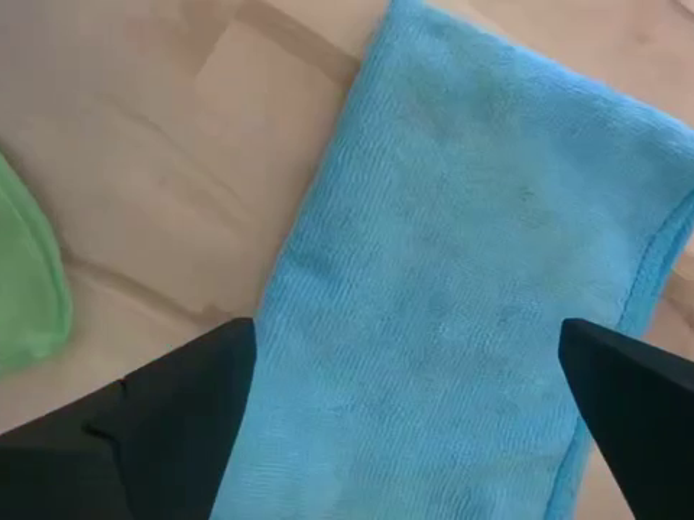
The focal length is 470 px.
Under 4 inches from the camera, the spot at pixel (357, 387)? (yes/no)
No

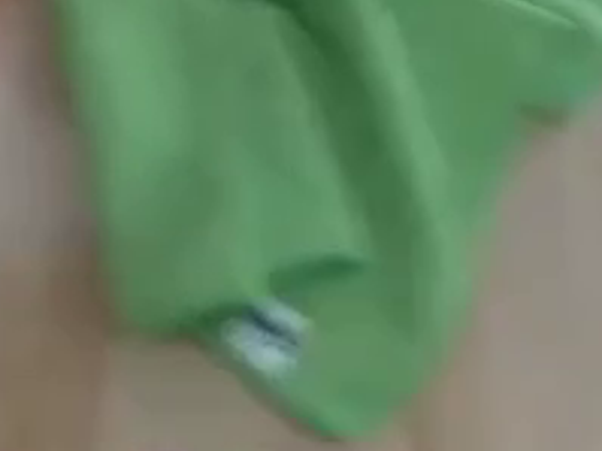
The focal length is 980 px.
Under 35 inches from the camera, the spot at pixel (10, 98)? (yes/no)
Yes

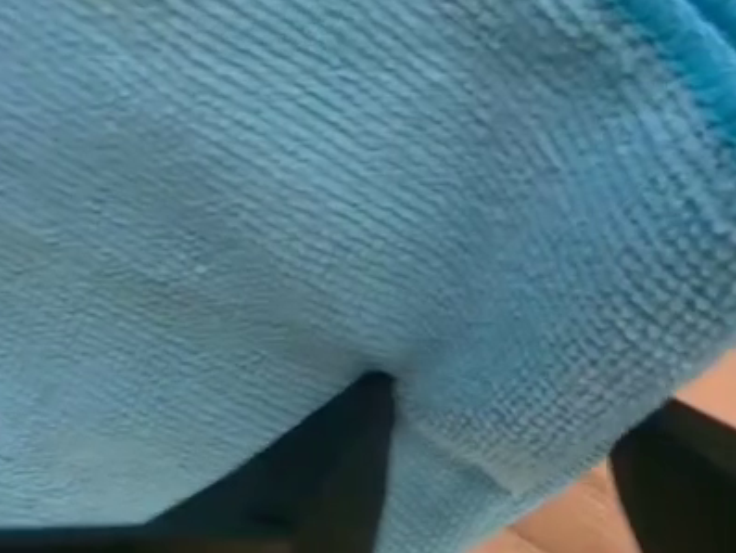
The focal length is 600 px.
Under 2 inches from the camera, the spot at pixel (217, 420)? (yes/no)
No

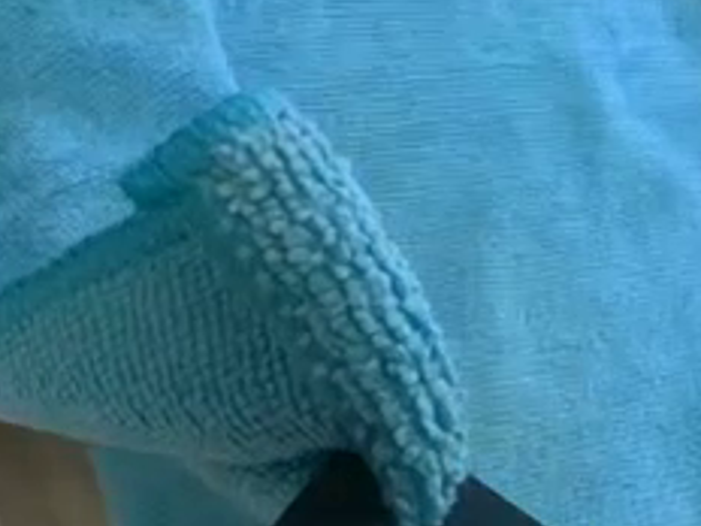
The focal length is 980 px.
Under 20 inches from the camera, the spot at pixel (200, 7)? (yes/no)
Yes

